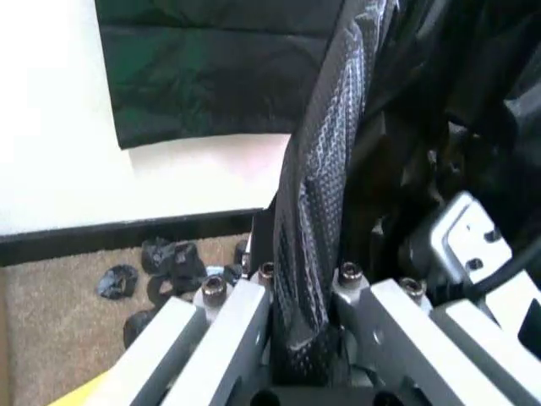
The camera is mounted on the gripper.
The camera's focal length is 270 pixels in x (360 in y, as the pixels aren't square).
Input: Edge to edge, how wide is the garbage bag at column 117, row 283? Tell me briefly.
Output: Roughly 6.2cm.
